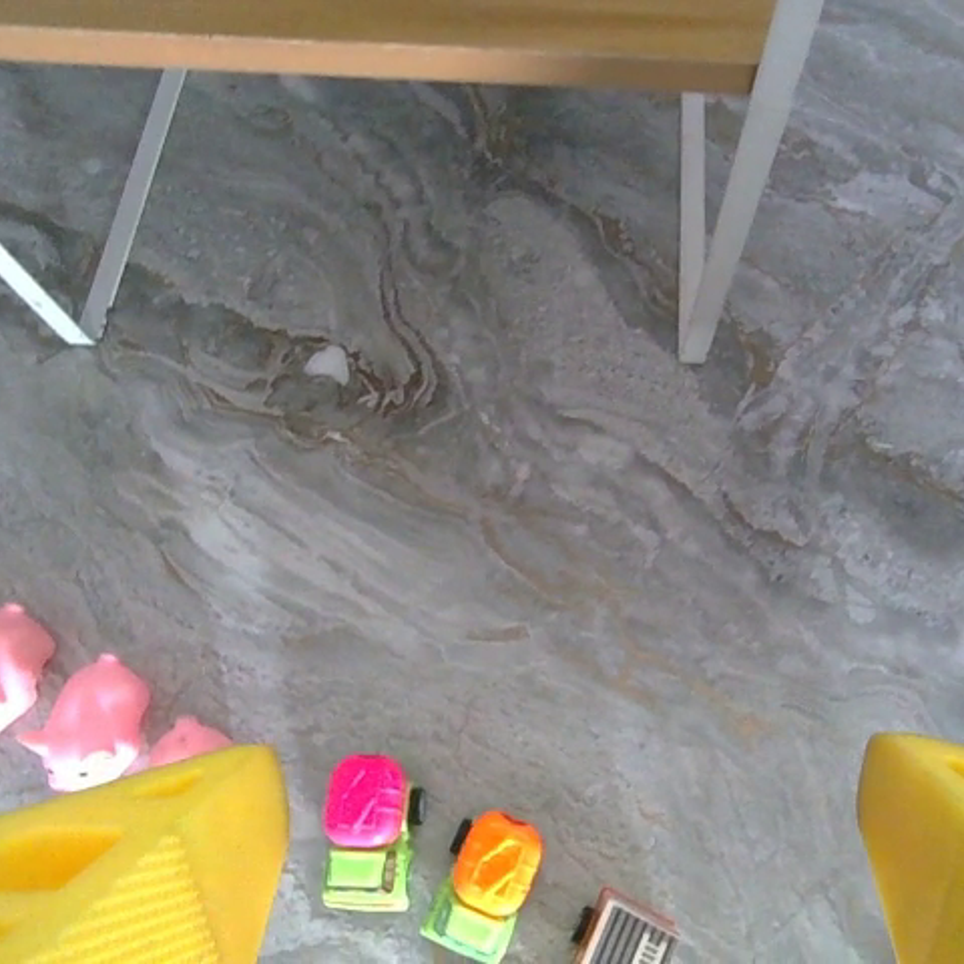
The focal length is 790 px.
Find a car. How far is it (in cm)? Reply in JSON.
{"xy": [372, 814], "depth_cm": 25.9}
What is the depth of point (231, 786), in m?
0.081
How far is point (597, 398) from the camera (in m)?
0.357
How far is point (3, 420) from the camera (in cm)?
34.9
